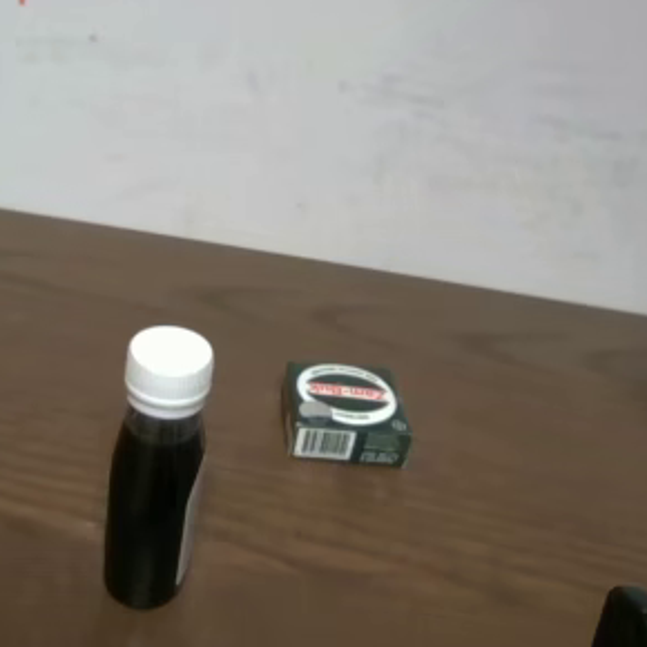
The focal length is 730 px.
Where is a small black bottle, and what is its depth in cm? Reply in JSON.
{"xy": [157, 460], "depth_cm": 25.8}
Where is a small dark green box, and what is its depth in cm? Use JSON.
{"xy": [346, 420], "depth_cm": 38.0}
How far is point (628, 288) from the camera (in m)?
0.60
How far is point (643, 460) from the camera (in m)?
0.43
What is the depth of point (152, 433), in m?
0.25
